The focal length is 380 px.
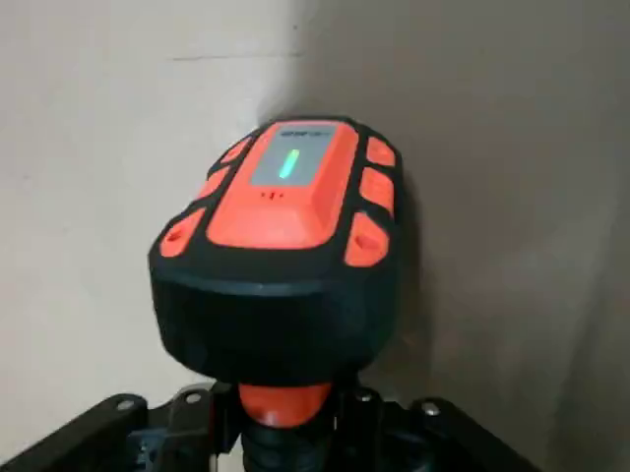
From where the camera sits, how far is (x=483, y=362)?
0.22 metres

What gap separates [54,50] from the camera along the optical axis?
174 mm

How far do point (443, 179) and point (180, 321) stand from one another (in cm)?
13.4

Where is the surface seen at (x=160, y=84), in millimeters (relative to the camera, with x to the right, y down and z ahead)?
(-71, -72, 174)

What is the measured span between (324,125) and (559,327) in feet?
0.54

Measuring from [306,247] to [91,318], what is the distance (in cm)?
22.3

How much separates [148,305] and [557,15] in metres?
0.25

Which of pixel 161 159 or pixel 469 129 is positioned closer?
pixel 469 129

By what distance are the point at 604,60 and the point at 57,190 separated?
0.26m

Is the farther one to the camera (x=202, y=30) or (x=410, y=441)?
(x=202, y=30)

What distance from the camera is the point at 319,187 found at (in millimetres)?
102

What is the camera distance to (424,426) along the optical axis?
0.340 ft

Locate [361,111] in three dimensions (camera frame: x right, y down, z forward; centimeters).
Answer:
(2.0, -5.7, 16.7)

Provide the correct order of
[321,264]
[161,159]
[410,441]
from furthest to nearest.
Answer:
[161,159]
[410,441]
[321,264]

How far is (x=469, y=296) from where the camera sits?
200 mm

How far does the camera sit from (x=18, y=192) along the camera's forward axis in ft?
0.70

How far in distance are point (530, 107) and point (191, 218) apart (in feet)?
0.47

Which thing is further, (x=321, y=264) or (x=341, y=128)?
(x=341, y=128)

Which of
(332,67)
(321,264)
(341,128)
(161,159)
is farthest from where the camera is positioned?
(161,159)

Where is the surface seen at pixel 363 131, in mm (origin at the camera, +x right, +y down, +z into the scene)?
(17, -40, 140)

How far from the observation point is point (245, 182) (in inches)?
4.18

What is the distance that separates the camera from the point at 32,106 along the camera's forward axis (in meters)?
0.19

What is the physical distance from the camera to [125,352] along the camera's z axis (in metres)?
0.26
